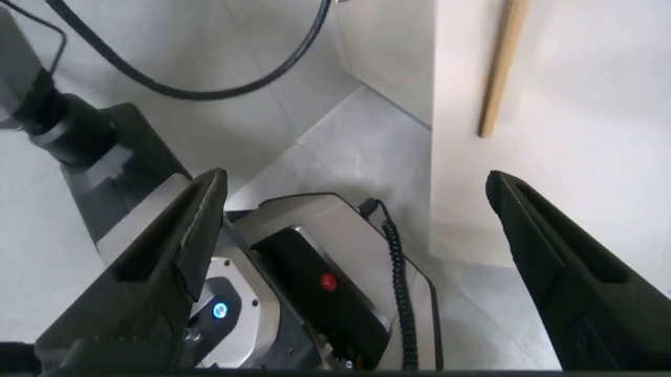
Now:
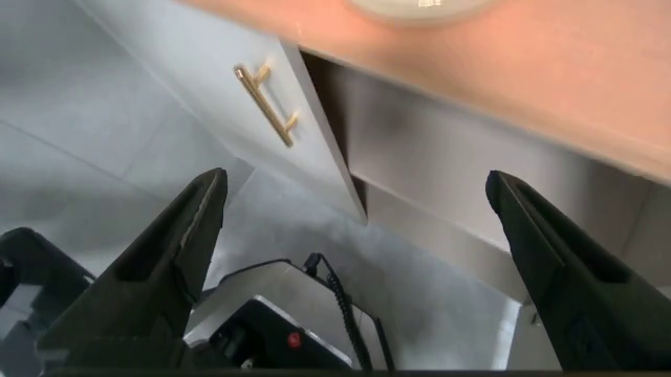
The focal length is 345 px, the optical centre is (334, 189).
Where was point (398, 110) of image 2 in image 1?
out of view
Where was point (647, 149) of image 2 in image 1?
out of view
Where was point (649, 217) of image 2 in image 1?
out of view
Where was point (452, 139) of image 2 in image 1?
out of view
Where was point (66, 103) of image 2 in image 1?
out of view
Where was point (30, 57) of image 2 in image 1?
out of view
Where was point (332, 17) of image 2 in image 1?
out of view
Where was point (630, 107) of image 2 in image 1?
out of view
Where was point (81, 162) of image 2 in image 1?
out of view
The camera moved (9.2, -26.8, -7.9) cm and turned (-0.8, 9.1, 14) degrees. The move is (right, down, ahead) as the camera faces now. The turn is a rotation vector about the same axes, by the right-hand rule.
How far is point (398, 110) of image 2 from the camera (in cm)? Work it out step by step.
Same point in image 1: out of view, so can't triangulate
Estimated depth ≈ 60.8 cm
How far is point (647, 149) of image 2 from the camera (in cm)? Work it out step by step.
Same point in image 1: out of view, so can't triangulate
Estimated depth ≈ 16.9 cm
